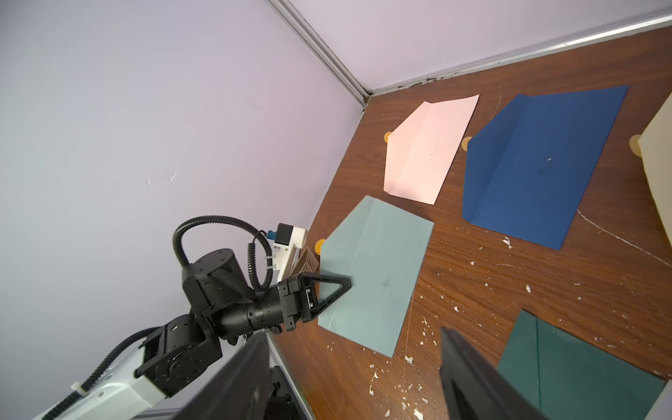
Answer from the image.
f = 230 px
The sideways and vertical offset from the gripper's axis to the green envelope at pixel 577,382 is 9.5 inches right and 6.8 inches down.
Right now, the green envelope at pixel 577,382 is 12.1 inches from the gripper tips.
